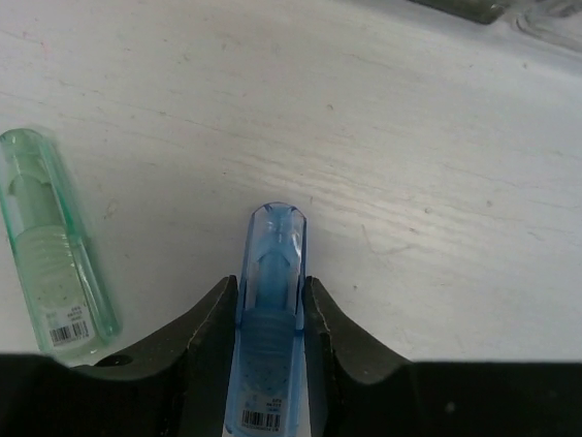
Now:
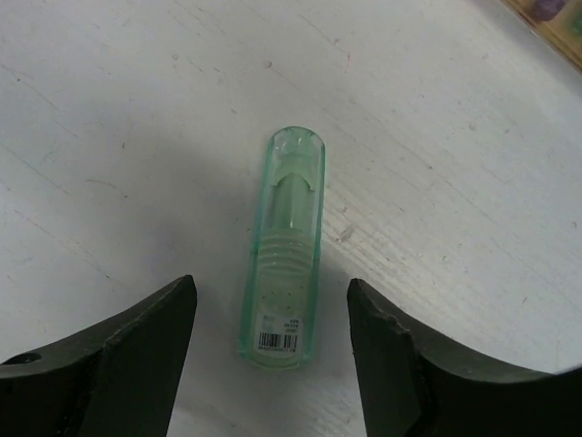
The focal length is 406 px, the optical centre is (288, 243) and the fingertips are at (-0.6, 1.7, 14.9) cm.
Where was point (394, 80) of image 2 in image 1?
[94, 46]
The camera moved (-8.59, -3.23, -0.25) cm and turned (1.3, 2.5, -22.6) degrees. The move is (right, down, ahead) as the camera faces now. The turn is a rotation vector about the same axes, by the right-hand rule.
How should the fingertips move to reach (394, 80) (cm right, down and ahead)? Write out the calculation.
In image 1: (94, 46)
Lens distortion: small
With the camera's turn undone = (94, 46) rotated by (-1.3, -2.5, 22.6) degrees = (165, -9)
Shift in x = 165 - 394 = -229 px
Pixels from centre = 165 - 288 = -123 px
Depth = (focal length × move right - pixels from centre × move ahead) / shift = (406 × (-8.59) - (-123) × (-0.25)) / (-229) = (-3487.54 - 30.75) / (-229) = -3518.29 / (-229) = 15.4 cm
Right of the camera = (x - centre x) × depth / focal length = (394 - 288) × 15.4 / 406 = 4.0 cm
Down from the camera = (y - centre y) × depth / focal length = (80 - 243) × 15.4 / 406 = -6.2 cm
From the fingertips = (right, down, depth) - fingertips = (4.0, -6.2, 15.4) - (-0.6, 1.7, 14.9) = (4.6, -7.9, 0.5) cm
If I closed now, would that point be between the fingertips? no
